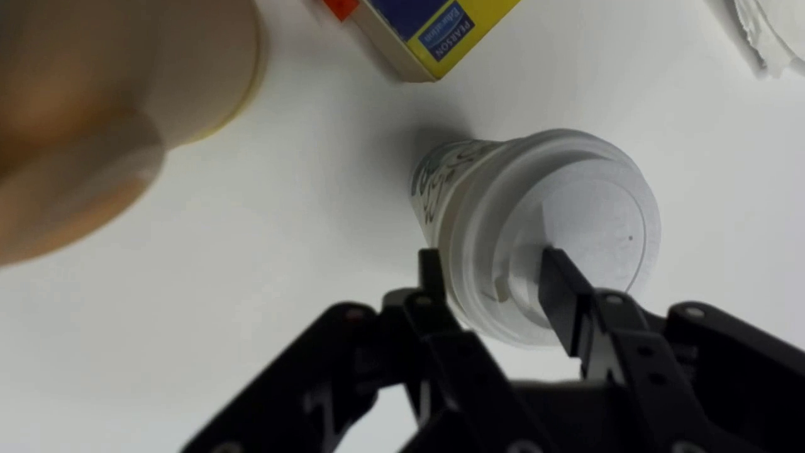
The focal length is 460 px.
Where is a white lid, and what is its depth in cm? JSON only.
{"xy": [560, 195], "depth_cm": 15.7}
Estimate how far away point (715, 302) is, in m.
0.365
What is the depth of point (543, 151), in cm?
16.0
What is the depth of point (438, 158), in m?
0.233
